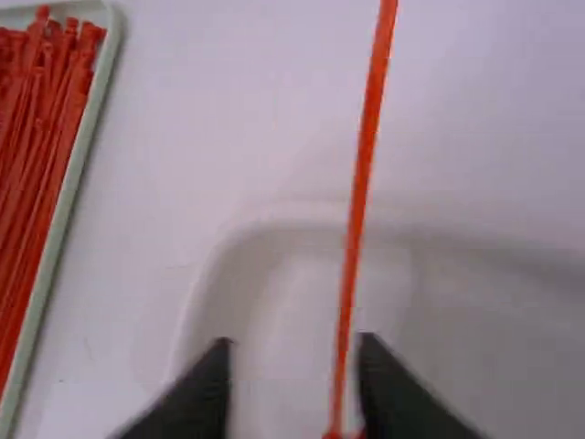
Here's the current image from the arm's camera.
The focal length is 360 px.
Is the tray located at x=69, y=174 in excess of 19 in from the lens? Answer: no
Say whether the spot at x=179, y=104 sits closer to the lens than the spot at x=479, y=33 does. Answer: no
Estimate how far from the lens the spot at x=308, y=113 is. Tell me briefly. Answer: Looks like 7.9 in.
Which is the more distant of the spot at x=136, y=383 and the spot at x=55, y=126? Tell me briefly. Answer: Probably the spot at x=55, y=126.
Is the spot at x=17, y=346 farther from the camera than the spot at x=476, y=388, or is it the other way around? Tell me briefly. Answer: the spot at x=17, y=346
